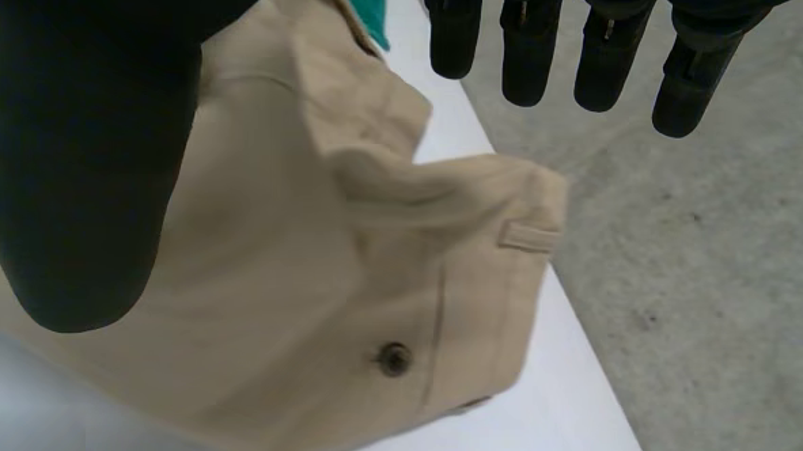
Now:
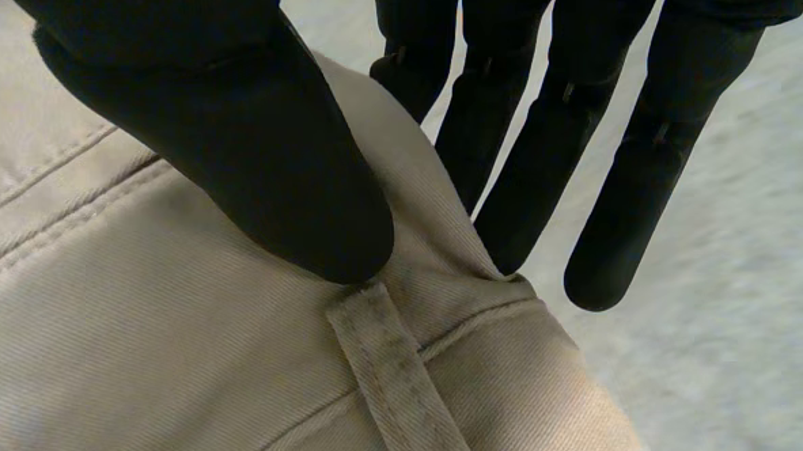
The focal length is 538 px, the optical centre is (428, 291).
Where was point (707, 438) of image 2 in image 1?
[738, 363]
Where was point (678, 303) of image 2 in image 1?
[765, 236]
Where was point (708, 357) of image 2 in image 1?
[771, 294]
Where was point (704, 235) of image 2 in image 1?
out of view
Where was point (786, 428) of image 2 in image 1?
out of view
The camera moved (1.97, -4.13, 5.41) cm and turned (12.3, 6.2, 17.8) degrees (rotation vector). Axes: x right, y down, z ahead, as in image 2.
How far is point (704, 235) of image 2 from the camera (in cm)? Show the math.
Match in image 1: out of view, so can't triangulate
Estimated depth ≈ 50.7 cm
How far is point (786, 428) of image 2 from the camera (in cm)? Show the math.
Match in image 1: out of view, so can't triangulate
Estimated depth ≈ 47.8 cm
